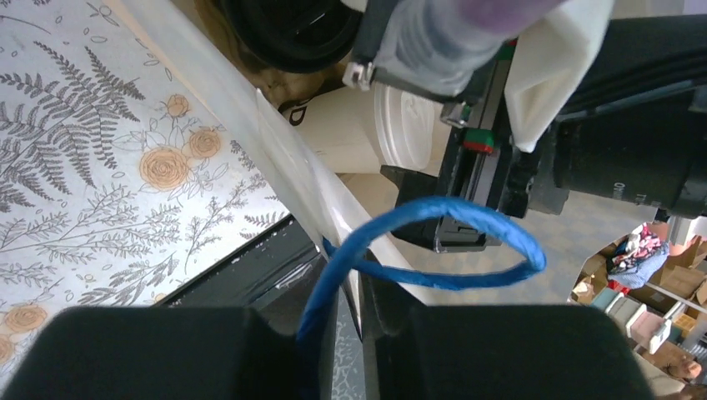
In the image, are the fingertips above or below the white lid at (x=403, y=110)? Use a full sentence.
In the image, the fingertips are below the white lid at (x=403, y=110).

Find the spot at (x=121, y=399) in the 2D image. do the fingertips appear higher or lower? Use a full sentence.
In the 2D image, the fingertips appear higher than the spot at (x=121, y=399).

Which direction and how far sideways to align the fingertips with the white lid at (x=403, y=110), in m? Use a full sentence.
To line the gripper up with the white lid at (x=403, y=110), it needs to move 0.038 m right.

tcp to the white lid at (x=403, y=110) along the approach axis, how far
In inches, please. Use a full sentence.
The approach depth from the fingertips to the white lid at (x=403, y=110) is about 5.6 in.

